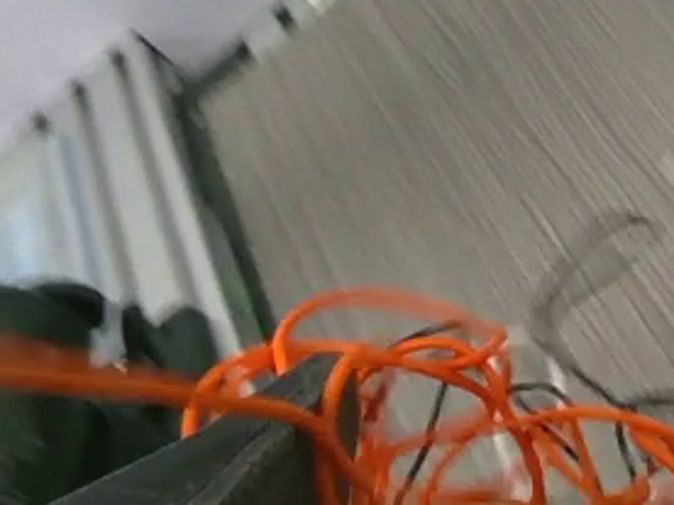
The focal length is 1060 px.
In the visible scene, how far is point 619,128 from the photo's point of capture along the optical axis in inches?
15.40

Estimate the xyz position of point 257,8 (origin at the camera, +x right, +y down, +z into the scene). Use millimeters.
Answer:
(-43, -144, 647)

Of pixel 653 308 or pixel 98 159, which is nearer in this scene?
pixel 653 308

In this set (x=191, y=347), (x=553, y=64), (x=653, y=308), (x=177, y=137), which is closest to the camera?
(x=653, y=308)

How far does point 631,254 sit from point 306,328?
14.6cm

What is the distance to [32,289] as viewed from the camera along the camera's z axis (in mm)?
356

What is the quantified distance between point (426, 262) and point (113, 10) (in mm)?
293

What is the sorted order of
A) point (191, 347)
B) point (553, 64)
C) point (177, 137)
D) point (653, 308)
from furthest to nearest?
point (177, 137), point (191, 347), point (553, 64), point (653, 308)

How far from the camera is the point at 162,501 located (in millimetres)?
98

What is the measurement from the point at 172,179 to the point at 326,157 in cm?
9.8

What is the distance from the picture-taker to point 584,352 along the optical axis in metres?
0.356

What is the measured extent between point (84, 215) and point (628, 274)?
1.042 ft

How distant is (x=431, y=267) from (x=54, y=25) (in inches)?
12.06

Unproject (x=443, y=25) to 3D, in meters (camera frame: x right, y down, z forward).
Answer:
(0.049, -0.104, 0.484)

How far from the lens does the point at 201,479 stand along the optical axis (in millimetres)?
103

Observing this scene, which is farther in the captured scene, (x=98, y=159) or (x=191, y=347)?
(x=98, y=159)

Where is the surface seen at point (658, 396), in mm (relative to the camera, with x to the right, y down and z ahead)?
(103, 47, 330)

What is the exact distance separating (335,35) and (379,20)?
0.087ft

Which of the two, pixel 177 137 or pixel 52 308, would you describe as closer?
pixel 52 308

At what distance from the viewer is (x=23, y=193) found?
627mm

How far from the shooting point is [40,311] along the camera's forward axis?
1.146ft

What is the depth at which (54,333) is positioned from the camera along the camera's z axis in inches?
13.71

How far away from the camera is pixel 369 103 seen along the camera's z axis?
490mm
